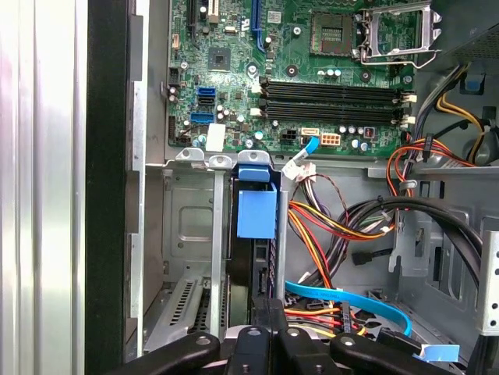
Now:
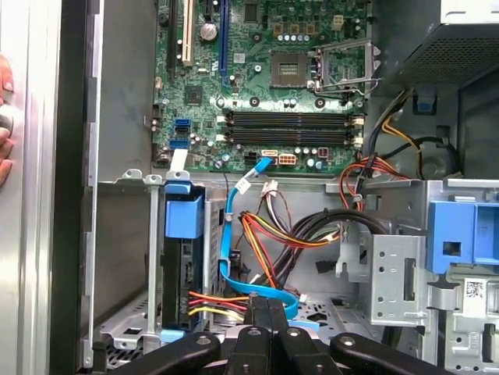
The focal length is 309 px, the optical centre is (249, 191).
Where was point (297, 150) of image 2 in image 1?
[342, 129]
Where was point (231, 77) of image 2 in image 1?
[268, 40]
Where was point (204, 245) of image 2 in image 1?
[280, 246]
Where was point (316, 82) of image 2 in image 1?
[363, 51]
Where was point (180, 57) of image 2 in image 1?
[205, 10]
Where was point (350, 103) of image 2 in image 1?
[398, 77]
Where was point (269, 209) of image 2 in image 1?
[309, 197]
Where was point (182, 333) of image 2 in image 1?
hidden
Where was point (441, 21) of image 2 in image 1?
out of view
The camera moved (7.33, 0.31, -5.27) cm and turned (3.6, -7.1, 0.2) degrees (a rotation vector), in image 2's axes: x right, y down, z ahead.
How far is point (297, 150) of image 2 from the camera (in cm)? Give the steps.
Same point in image 1: (342, 129)
Lens distortion: small
Without the rotation = (342, 129) rotated by (-3.6, 7.1, -0.2) degrees = (384, 146)
Shift in x = 384 − 297 = 87 px
Pixels from centre = 384 − 249 = 135 px
Depth = (focal length × move right − pixels from centre × move ahead) / shift = (309 × 7.33 − 135 × (-5.27)) / 87 = (2264.97 − (-711.45)) / 87 = 2976.42 / 87 = 34.2 cm
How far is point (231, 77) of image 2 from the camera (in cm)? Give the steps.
Same point in image 1: (268, 40)
Lens distortion: small
Without the rotation = (268, 40) rotated by (-3.6, 7.1, -0.2) degrees = (305, 61)
Shift in x = 305 − 231 = 74 px
Pixels from centre = 305 − 249 = 56 px
Depth = (focal length × move right − pixels from centre × move ahead) / shift = (309 × 7.33 − 56 × (-5.27)) / 74 = (2264.97 − (-295.12)) / 74 = 2560.09 / 74 = 34.6 cm
